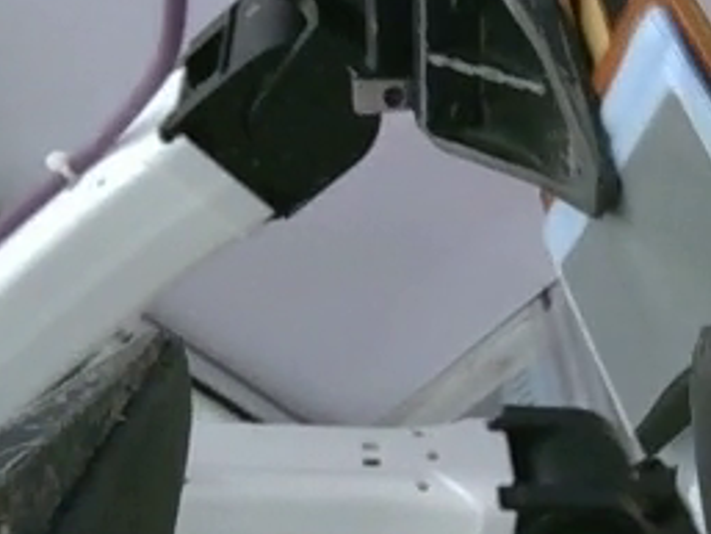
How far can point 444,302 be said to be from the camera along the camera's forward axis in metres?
0.92

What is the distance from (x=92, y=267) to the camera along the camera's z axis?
47.5 cm

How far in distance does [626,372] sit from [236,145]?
0.644 feet

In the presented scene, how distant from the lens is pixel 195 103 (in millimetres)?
428

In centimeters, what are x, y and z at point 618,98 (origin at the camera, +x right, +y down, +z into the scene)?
(5.9, -3.7, 25.9)

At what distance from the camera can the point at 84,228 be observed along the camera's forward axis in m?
0.47

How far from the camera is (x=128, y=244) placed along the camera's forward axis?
1.534ft

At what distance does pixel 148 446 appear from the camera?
128mm

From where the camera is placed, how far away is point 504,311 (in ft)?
3.05

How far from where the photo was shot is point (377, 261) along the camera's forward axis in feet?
2.94

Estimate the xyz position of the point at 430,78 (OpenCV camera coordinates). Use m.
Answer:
(0.021, -0.050, 0.317)

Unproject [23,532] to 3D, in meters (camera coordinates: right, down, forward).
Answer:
(-0.025, 0.020, 0.094)

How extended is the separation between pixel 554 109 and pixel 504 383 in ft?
2.02

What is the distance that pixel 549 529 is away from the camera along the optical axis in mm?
563
